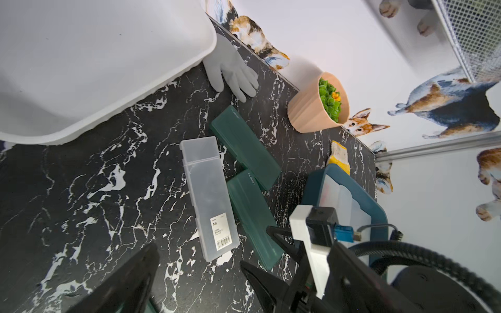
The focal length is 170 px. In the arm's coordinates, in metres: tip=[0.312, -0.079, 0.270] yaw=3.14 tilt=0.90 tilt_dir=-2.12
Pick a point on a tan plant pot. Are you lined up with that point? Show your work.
Tan plant pot: pixel (308, 116)
Going straight down, the gripper lands at: (162, 218)
Offset right in the image ~ 0.309 m
Offset up in the image ~ 0.226 m
Image right, in the arm's axes = (cos(yaw), sin(yaw)) = (cos(3.14), sin(3.14)) = (-1.000, 0.002)
Image up, in the arm's axes = (-sin(yaw), cos(yaw)) = (-0.002, -1.000)
Move = offset right * image right + offset up * image up = 0.309 * (-1.000, 0.002) + 0.226 * (-0.002, -1.000) = (-0.309, -0.225) m
Goal = tip + move = (0.312, -0.079) + (-0.309, -0.225) = (0.003, -0.304) m
Distance to move = sqrt((-0.309)**2 + (-0.225)**2) = 0.382 m
Lined up (within 0.02 m)? 0.382 >= 0.02, so no
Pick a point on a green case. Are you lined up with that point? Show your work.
Green case: pixel (232, 131)
Going straight down, the gripper lands at: (162, 218)
Offset right in the image ~ 0.116 m
Offset up in the image ~ 0.167 m
Image right, in the arm's axes = (cos(yaw), sin(yaw)) = (cos(3.14), sin(3.14)) = (-1.000, 0.002)
Image up, in the arm's axes = (-sin(yaw), cos(yaw)) = (-0.002, -1.000)
Move = offset right * image right + offset up * image up = 0.116 * (-1.000, 0.002) + 0.167 * (-0.002, -1.000) = (-0.116, -0.167) m
Goal = tip + move = (0.312, -0.079) + (-0.116, -0.167) = (0.196, -0.246) m
Distance to move = sqrt((-0.116)**2 + (-0.167)**2) = 0.203 m
Lined up (within 0.02 m)? 0.203 >= 0.02, so no
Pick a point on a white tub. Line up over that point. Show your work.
White tub: pixel (87, 54)
Going straight down, the gripper lands at: (162, 218)
Offset right in the image ~ -0.143 m
Offset up in the image ~ 0.246 m
Image right, in the arm's axes = (cos(yaw), sin(yaw)) = (cos(3.14), sin(3.14)) = (-1.000, 0.002)
Image up, in the arm's axes = (-sin(yaw), cos(yaw)) = (-0.002, -1.000)
Move = offset right * image right + offset up * image up = -0.143 * (-1.000, 0.002) + 0.246 * (-0.002, -1.000) = (0.143, -0.246) m
Goal = tip + move = (0.312, -0.079) + (0.143, -0.246) = (0.455, -0.325) m
Distance to move = sqrt(0.143**2 + (-0.246)**2) = 0.285 m
Lined up before moving (within 0.02 m)? 0.285 >= 0.02, so no
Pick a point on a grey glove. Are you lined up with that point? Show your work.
Grey glove: pixel (225, 61)
Going straight down, the gripper lands at: (162, 218)
Offset right in the image ~ 0.092 m
Offset up in the image ~ 0.323 m
Image right, in the arm's axes = (cos(yaw), sin(yaw)) = (cos(3.14), sin(3.14)) = (-1.000, 0.002)
Image up, in the arm's axes = (-sin(yaw), cos(yaw)) = (-0.002, -1.000)
Move = offset right * image right + offset up * image up = 0.092 * (-1.000, 0.002) + 0.323 * (-0.002, -1.000) = (-0.093, -0.323) m
Goal = tip + move = (0.312, -0.079) + (-0.093, -0.323) = (0.219, -0.402) m
Distance to move = sqrt((-0.093)**2 + (-0.323)**2) = 0.336 m
Lined up (within 0.02 m)? 0.336 >= 0.02, so no
